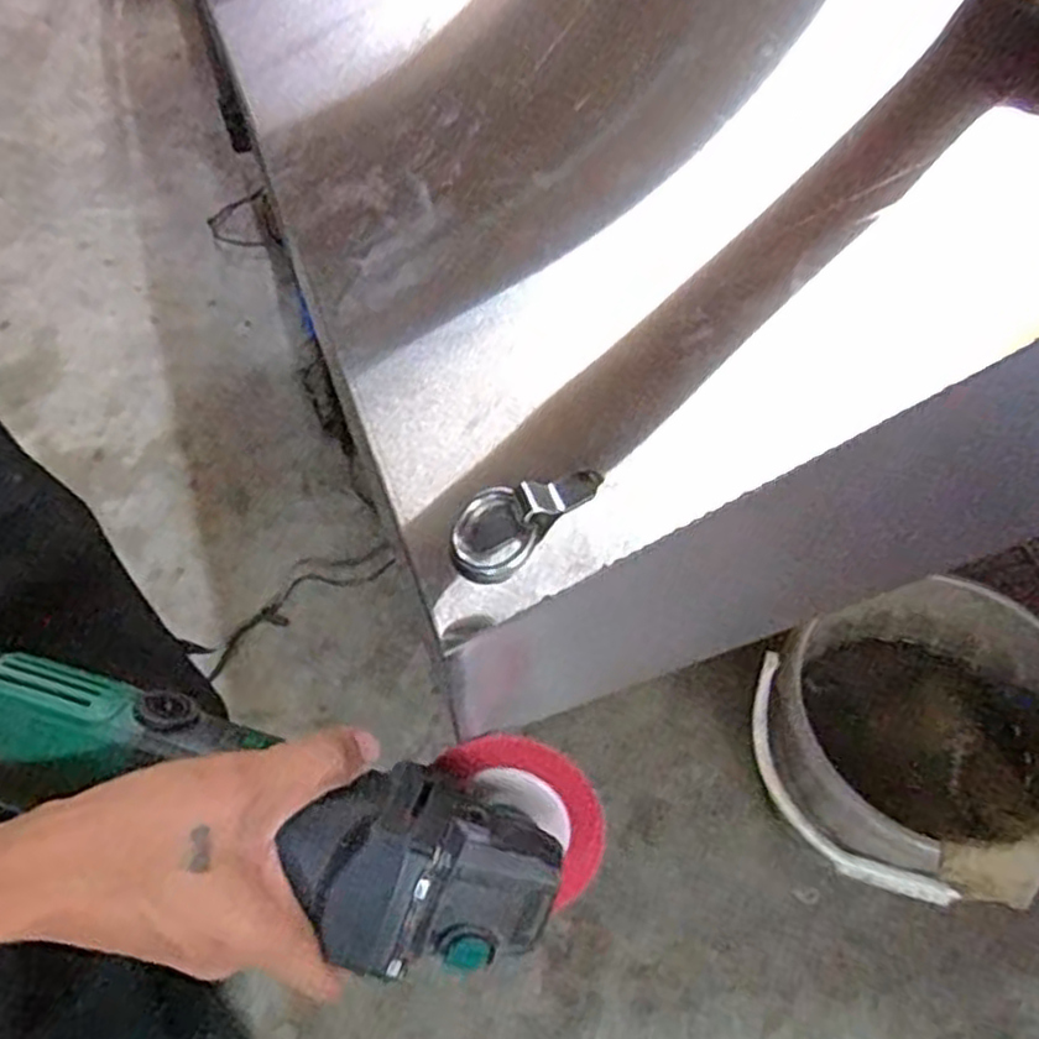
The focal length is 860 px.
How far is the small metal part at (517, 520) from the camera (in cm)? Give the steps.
Opposite edges: (471, 582), (588, 470)
Physical size ≈ 6.3 cm
Apparent size = sqrt((588 - 471)^2 + (582 - 470)^2) = 162 px
Depth = focal length * physical size / apparent size = 860 * 6.3 / 162 = 33.4 cm
